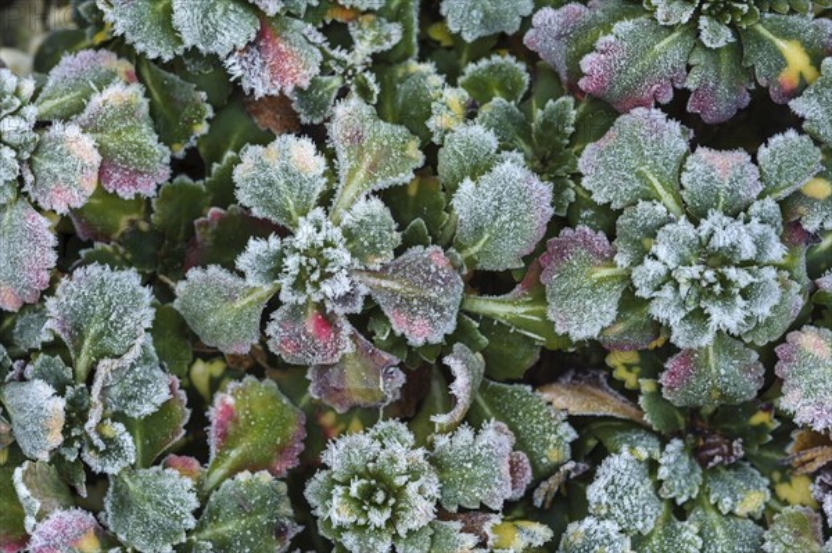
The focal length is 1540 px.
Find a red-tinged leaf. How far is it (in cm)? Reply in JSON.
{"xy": [253, 431], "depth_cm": 32.6}
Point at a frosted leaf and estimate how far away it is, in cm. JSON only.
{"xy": [369, 153], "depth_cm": 32.3}
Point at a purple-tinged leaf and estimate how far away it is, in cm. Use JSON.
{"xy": [126, 140], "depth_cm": 32.7}
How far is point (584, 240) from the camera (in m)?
0.321
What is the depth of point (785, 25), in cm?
32.2
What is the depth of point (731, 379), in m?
0.319
